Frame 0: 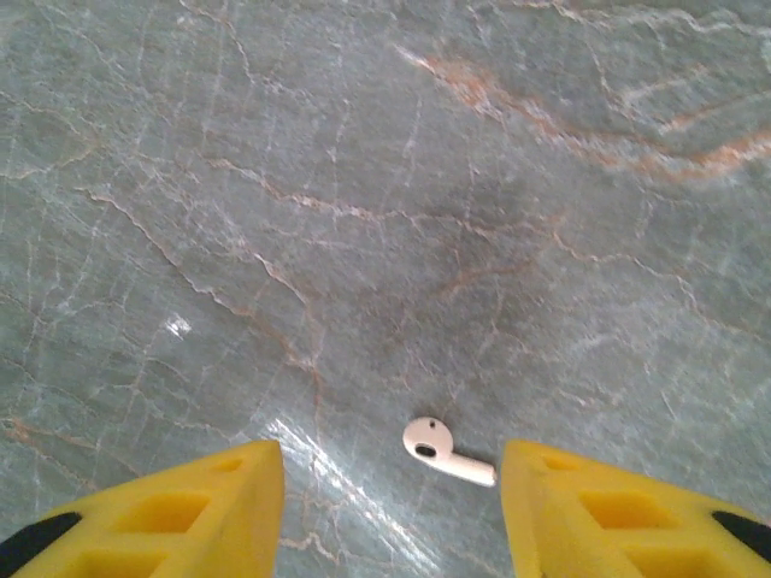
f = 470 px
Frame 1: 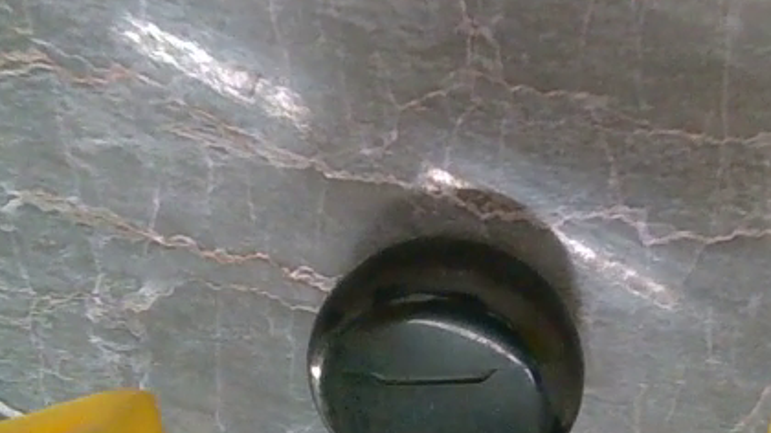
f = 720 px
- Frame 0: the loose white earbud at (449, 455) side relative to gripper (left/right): Right.
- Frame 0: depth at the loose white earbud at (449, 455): 0.148 meters.
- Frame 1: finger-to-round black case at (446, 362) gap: 0.025 meters.
